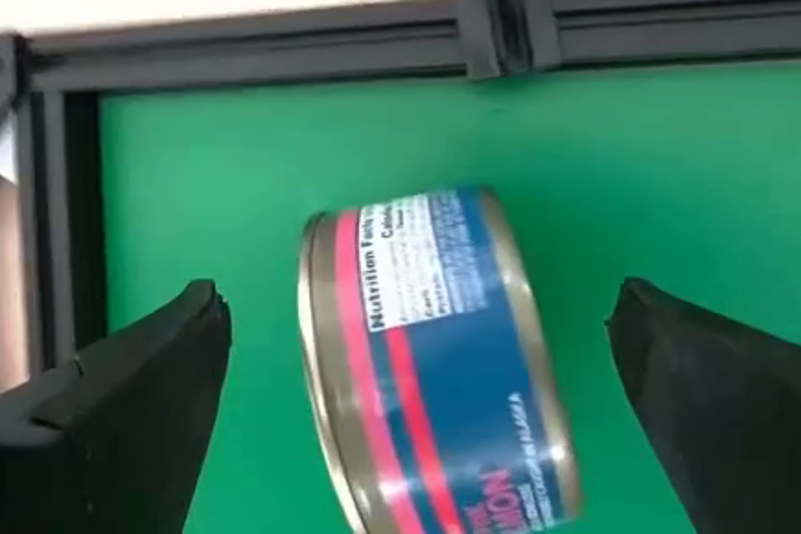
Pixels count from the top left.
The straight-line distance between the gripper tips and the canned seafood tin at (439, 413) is 22 millimeters.
